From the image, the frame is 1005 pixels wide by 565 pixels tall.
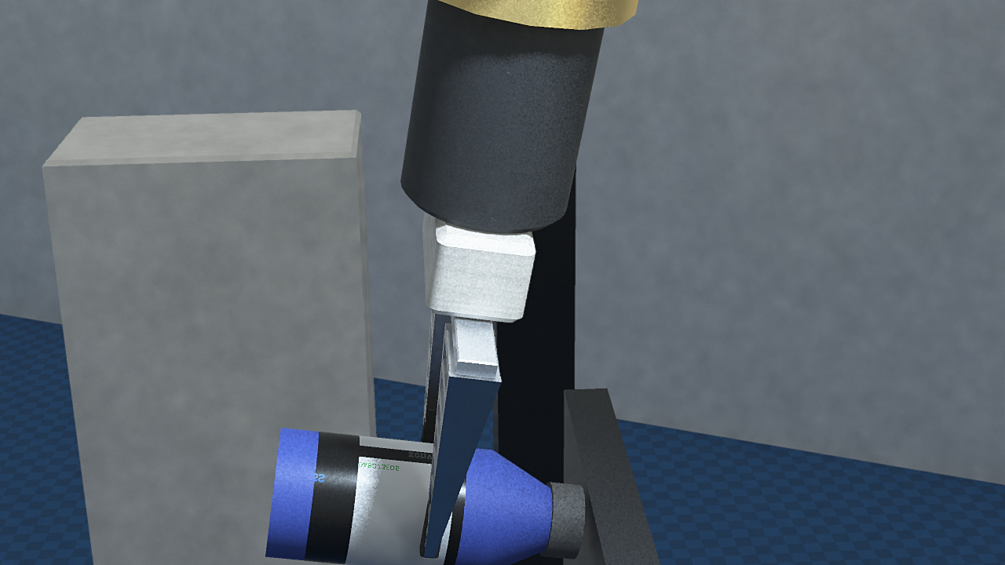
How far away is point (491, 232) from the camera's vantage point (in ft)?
1.655

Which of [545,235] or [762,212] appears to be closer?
[545,235]

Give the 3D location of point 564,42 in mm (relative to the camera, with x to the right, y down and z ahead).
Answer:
(20, -78, 475)

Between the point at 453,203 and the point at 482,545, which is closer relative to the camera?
the point at 453,203

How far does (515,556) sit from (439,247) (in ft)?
0.487

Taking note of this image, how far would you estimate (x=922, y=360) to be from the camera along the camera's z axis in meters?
2.422

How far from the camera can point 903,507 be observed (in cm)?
237.5

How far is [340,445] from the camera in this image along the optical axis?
572mm

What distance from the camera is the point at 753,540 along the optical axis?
2.285 m

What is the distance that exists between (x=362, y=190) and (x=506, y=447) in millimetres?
282

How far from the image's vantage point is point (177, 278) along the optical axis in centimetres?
120.1

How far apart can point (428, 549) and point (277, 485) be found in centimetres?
6.2

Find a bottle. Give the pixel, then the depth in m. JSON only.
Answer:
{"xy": [389, 501], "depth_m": 0.561}

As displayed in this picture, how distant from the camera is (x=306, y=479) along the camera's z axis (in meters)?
0.559

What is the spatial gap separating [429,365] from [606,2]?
0.649ft

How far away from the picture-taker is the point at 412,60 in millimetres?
2597

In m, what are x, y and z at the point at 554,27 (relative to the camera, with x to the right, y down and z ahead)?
(0.017, -0.082, 0.471)

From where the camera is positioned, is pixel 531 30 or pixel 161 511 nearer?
pixel 531 30
